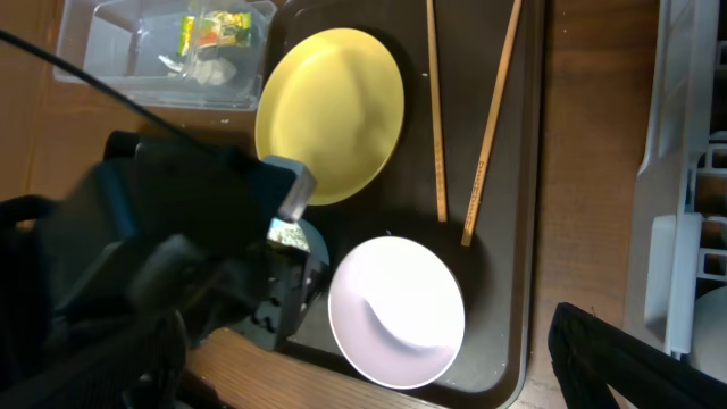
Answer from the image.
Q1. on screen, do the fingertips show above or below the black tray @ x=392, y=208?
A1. below

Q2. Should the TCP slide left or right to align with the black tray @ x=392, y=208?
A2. right

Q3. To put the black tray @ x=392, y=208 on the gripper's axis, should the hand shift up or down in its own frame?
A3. down

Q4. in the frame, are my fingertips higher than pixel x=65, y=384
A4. yes

